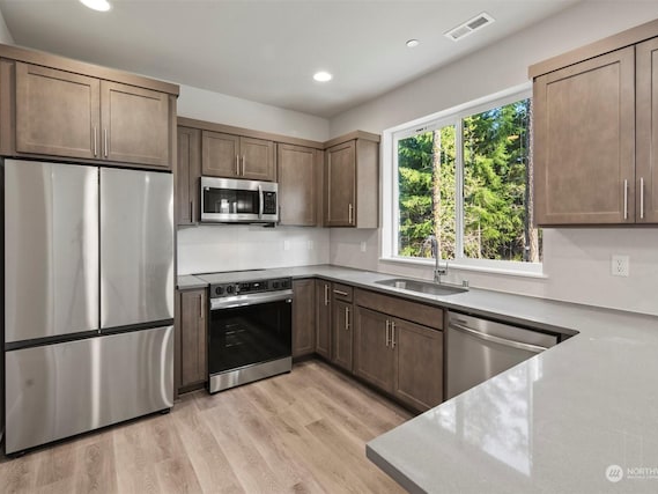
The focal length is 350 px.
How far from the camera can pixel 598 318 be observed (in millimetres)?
1872

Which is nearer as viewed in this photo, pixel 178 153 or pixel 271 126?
pixel 178 153

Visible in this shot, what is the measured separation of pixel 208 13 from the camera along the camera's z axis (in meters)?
2.23

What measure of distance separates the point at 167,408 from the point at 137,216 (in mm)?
1427

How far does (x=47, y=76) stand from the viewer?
211 centimetres

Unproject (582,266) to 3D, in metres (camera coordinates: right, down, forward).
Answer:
(1.55, 0.12, 2.18)

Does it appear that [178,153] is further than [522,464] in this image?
Yes

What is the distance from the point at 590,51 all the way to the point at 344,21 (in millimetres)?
1435

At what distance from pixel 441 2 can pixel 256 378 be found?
10.2ft

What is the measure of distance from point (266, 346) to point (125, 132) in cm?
203

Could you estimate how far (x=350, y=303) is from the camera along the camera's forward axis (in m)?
3.10

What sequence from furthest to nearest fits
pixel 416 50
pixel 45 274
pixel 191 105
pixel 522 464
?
1. pixel 191 105
2. pixel 416 50
3. pixel 45 274
4. pixel 522 464

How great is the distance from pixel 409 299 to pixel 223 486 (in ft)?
5.24

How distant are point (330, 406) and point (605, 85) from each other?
2.63 metres

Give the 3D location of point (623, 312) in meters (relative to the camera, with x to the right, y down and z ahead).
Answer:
(1.65, 0.37, 1.99)

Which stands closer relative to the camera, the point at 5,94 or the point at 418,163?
the point at 5,94

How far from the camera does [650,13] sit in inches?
74.5

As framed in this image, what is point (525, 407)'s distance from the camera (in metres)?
0.88

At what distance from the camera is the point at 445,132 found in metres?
3.17

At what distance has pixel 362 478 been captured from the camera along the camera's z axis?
192cm

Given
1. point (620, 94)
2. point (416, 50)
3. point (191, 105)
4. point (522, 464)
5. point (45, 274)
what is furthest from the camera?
point (191, 105)

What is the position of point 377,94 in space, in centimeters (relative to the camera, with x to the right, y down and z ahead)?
(49, -157, 358)

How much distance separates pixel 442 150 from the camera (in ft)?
10.5
